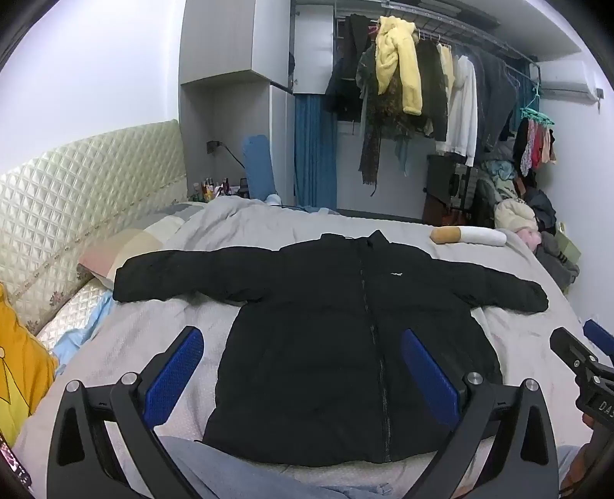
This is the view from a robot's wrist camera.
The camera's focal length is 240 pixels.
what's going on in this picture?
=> a black zip-up jacket is spread out flat on a bed with a light grey cover, with gripper jaws in front and clothes hanging on a rail in the background.
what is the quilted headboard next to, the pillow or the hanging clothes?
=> the pillow
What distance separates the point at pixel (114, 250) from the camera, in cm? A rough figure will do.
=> 63
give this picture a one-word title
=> bedroom
